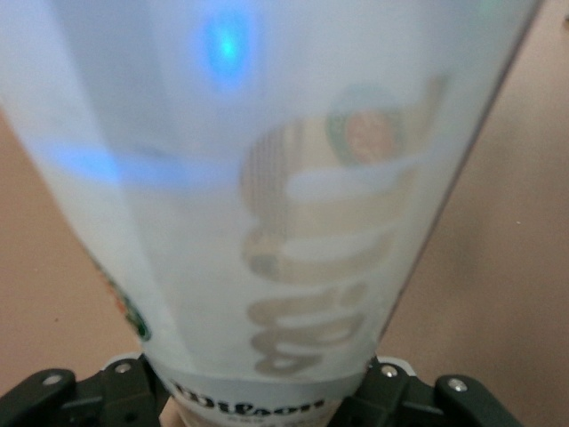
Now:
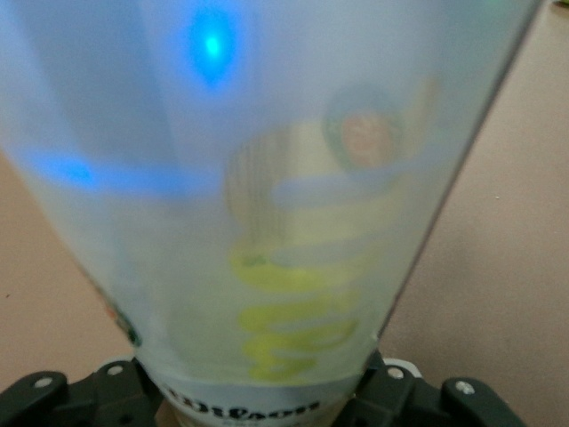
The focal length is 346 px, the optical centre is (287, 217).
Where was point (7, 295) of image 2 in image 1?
[56, 319]
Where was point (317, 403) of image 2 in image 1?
on the gripper
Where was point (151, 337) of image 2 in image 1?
moved
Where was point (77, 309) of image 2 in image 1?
[121, 333]
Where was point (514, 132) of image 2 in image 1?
[531, 156]
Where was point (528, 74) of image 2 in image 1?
[543, 95]
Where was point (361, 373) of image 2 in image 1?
on the gripper
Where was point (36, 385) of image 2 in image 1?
on the gripper
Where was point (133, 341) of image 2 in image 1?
on the gripper
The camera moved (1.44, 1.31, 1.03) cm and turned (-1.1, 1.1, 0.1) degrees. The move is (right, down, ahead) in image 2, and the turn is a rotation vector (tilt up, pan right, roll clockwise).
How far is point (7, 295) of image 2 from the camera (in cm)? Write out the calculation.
Match in image 1: (56, 319)
Lens distortion: small
Without the rotation = (56, 319) rotated by (1.1, -1.1, -0.1) degrees = (48, 314)
Shift in x = 48 - 7 = 41 px
Pixels from centre = 48 - 287 = -239 px
Depth = (focal length * move right - pixels from centre * move ahead) / shift = (346 * 1.44 - (-239) * 1.03) / 41 = (498.24 - (-246.17)) / 41 = 744.41 / 41 = 18.2 cm
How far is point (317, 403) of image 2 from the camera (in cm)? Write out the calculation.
Match in image 1: it moves with the camera, so can't triangulate
Depth by eye ≈ 8.4 cm
